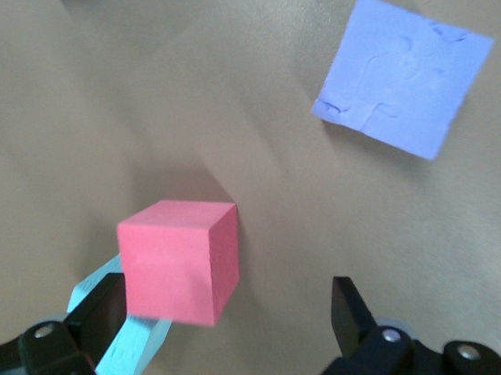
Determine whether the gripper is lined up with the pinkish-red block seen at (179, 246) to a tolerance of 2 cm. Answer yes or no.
No.

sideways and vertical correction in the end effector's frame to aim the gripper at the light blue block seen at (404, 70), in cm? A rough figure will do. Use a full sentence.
In the gripper's frame, pointing the fingers straight at the light blue block seen at (404, 70) calls for a shift of 8 cm to the right and 10 cm up.

